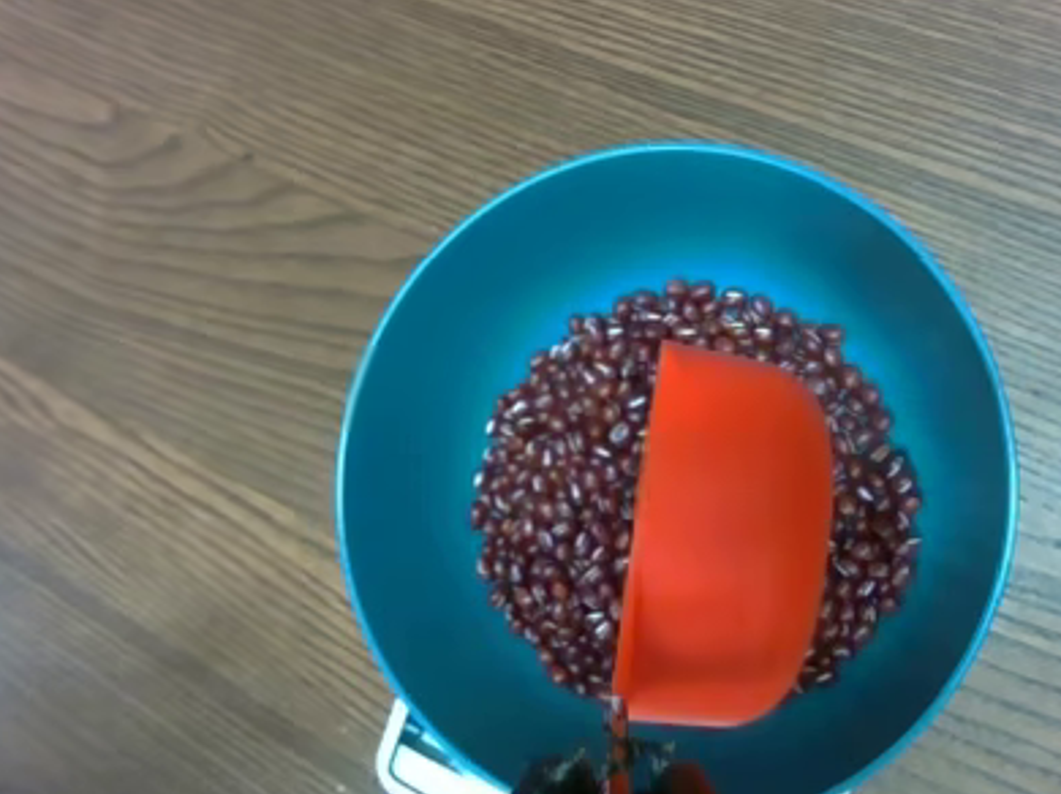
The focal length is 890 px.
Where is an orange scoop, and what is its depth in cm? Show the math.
Pixel: (733, 515)
Edges: (635, 529), (826, 553)
Apparent size = sqrt((826 - 635)^2 + (553 - 529)^2) = 193 px
Real size ≈ 2.7 cm
Depth = focal length * real size / apparent size = 890 * 2.7 / 193 = 12.5 cm
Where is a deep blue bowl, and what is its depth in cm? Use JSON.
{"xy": [646, 213], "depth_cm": 24.1}
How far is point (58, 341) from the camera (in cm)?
38.3
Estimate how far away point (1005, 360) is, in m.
0.29
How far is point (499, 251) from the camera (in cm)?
23.8
